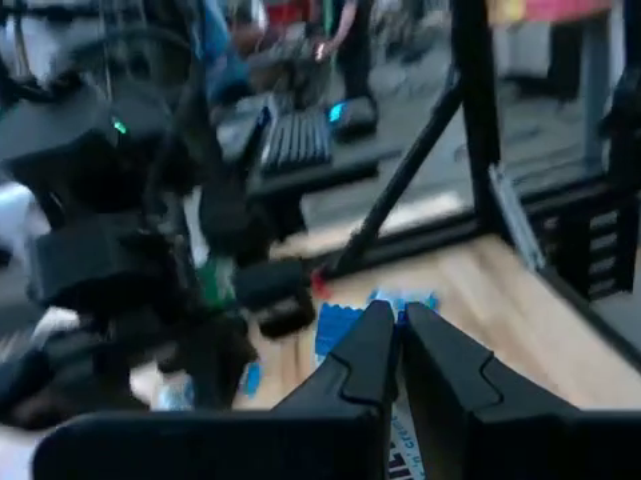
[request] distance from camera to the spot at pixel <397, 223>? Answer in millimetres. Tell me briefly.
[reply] Depth: 712 mm.
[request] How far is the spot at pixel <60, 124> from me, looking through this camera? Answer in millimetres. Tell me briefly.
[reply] Looks like 237 mm.
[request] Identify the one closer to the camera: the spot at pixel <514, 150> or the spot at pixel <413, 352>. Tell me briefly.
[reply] The closer one is the spot at pixel <413, 352>.
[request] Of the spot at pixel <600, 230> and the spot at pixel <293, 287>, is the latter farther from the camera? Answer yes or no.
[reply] no
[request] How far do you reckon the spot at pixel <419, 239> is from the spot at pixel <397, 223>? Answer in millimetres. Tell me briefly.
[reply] Best guess: 75 mm.
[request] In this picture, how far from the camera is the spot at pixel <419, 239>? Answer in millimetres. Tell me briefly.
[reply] Roughly 647 mm.
